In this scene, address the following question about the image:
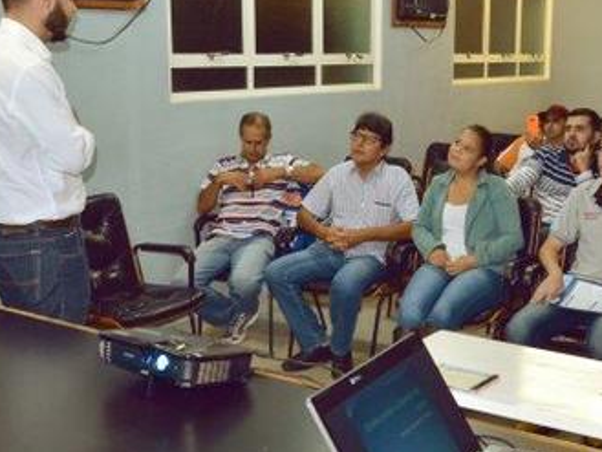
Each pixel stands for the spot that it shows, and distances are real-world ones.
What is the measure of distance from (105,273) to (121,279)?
0.08m

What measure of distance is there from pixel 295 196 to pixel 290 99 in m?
1.09

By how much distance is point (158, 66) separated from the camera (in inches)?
184

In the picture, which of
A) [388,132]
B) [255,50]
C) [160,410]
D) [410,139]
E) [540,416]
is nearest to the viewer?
[160,410]

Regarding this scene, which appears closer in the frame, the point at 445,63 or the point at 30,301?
the point at 30,301

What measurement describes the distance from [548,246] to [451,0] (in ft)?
13.2

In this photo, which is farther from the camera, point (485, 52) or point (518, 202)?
point (485, 52)

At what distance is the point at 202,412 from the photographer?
1690 mm

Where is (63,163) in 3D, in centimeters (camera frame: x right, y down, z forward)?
(-66, -17, 254)

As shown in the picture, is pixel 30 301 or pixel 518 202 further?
pixel 518 202

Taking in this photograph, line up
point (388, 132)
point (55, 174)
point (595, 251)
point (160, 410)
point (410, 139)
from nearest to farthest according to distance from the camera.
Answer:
1. point (160, 410)
2. point (55, 174)
3. point (595, 251)
4. point (388, 132)
5. point (410, 139)

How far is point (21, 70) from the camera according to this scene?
2490mm

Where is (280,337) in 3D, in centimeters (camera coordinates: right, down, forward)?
(-10, 59, 473)

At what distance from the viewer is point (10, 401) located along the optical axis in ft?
5.72

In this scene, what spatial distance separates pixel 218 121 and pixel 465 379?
3023 mm

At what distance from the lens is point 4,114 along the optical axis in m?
2.54

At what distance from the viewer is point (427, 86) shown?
694 cm

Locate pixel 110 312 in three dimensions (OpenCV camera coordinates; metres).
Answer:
(-0.75, 0.34, 3.61)

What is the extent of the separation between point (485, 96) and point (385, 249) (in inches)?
163

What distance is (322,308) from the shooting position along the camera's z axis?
5194mm

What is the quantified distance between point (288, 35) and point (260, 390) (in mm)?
4149

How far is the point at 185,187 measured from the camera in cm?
493

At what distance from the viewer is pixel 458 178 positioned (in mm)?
3889
